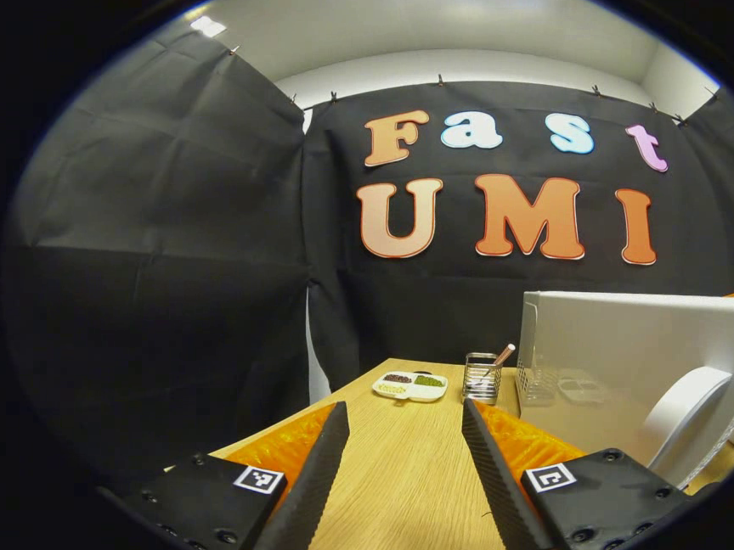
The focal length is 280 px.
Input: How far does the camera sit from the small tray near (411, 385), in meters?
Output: It's roughly 0.545 m from the lens.
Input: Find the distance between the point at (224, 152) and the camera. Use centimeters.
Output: The depth is 68.3 cm.
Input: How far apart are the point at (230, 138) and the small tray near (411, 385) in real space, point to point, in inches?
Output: Roughly 38.0 in.
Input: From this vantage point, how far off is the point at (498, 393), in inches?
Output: About 19.5 in.
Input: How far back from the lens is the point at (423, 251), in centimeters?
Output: Close to 88.5 cm.
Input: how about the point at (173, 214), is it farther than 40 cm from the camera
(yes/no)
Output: yes
